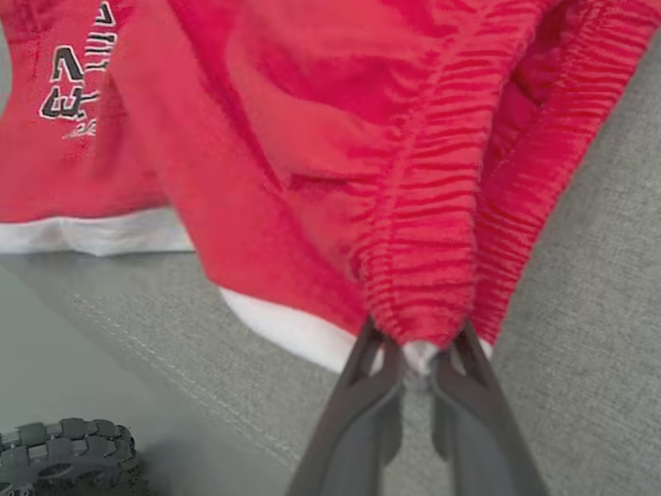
* **the surface at <518, 120> range from camera (cm):** 12
* **the surface at <33, 357> depth estimate (cm):** 71
* **the surface at <540, 418> camera distance (cm):** 12
* **camera-to-surface at <19, 348> distance (cm):** 72
